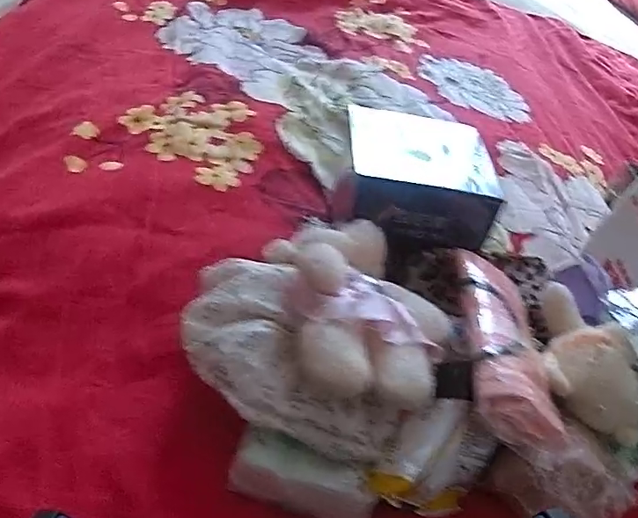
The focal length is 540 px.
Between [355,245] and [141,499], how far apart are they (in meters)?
0.13

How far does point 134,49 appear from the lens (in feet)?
1.30

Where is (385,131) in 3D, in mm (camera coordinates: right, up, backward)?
(34, 68, -278)

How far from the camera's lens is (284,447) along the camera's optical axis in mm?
181

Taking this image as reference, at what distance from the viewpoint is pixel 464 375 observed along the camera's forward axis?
7.98 inches

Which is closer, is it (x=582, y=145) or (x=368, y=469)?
(x=368, y=469)

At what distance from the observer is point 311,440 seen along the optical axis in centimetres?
17.7

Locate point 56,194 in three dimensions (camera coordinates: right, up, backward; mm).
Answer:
(-136, 38, -259)

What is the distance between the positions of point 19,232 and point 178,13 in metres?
0.31

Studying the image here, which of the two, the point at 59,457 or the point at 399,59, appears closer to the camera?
the point at 59,457

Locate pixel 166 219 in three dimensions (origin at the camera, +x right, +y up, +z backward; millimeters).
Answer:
(-78, 22, -271)

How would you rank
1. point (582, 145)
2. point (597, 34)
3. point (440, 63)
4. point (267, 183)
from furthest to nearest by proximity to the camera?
point (597, 34)
point (440, 63)
point (582, 145)
point (267, 183)

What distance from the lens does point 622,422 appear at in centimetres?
20.4

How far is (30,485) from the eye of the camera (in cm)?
16.7

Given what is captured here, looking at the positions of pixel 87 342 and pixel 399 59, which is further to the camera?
pixel 399 59

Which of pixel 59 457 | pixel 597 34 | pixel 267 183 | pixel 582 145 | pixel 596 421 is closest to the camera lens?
pixel 59 457

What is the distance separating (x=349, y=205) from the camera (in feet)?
0.86

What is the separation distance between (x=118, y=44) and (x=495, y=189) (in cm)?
31.7

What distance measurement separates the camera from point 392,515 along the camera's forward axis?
19.7 cm

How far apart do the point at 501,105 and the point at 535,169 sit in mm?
104

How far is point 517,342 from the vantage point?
202 mm

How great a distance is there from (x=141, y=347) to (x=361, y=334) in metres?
0.10
